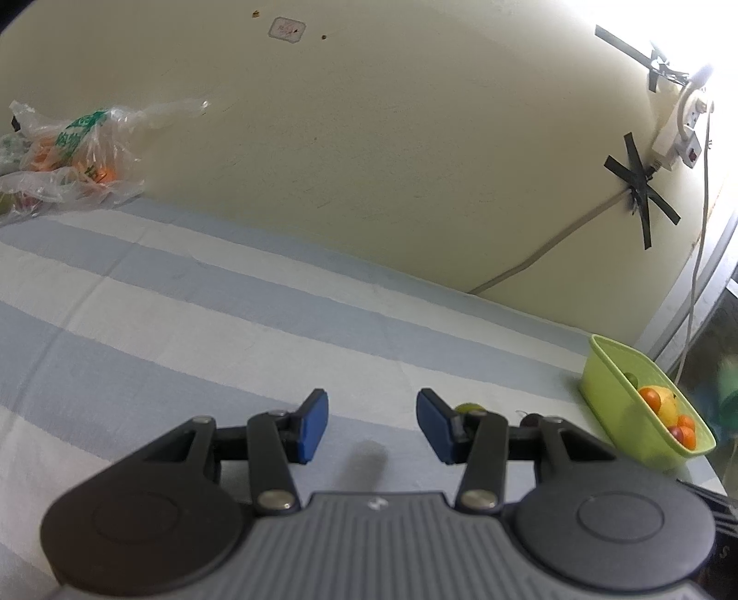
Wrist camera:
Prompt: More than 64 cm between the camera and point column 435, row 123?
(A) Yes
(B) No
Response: B

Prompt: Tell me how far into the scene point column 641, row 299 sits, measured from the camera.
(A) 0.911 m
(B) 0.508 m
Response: B

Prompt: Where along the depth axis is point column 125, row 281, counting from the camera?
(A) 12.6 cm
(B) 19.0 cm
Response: B

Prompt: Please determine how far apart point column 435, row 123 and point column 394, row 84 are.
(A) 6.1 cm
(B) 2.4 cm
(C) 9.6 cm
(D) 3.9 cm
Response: A

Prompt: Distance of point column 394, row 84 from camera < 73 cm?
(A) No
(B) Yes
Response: B

